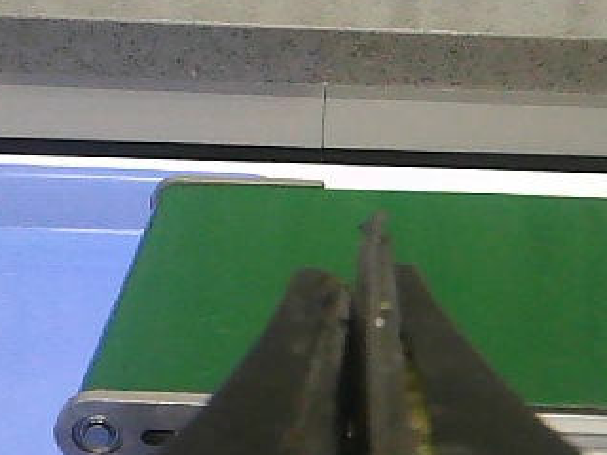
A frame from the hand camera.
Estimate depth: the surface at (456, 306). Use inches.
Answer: 14.3 inches
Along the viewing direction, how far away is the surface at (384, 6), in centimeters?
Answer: 62.3 centimeters
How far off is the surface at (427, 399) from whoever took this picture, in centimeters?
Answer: 8.4 centimeters
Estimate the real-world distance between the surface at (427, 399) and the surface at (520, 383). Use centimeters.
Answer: 24.9 centimeters
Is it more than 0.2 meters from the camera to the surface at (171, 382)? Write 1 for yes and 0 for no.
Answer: 1
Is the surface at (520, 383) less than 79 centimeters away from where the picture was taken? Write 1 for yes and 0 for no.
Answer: 1
